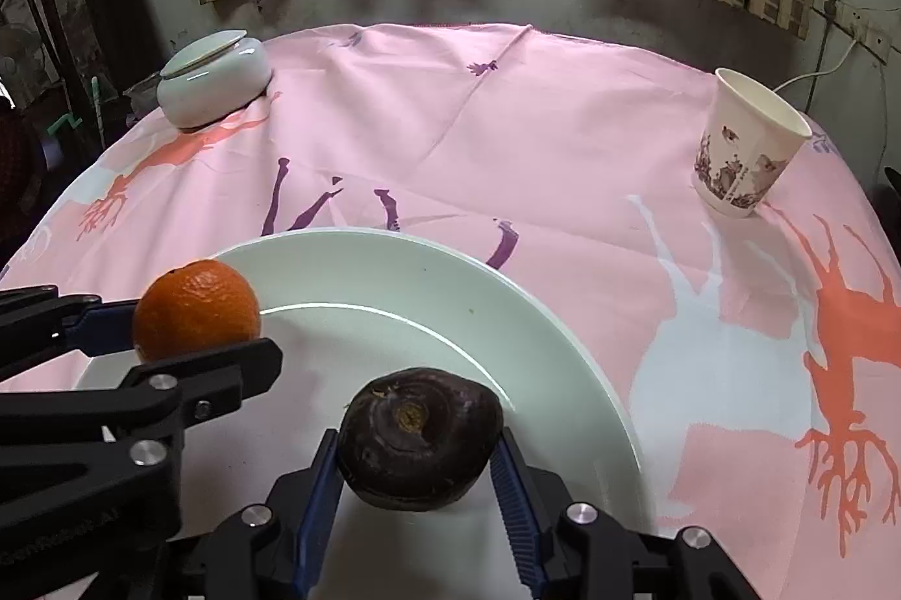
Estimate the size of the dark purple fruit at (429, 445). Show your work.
Real size ≈ 4.2 cm
Opposite edges: (345, 416), (485, 464)
Apparent size = √((485 - 345)² + (464 - 416)²) = 148 px
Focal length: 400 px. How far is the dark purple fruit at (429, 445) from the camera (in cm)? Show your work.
Distance from the camera = focal length · real size / apparent size = 400 · 4.2 / 148 = 11.4 cm
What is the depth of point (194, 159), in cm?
29.3
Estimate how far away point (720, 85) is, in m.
0.148
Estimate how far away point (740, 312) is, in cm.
15.6
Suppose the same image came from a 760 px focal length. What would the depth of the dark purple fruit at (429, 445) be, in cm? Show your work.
Distance from the camera = focal length · real size / apparent size = 760 · 4.2 / 148 = 21.6 cm
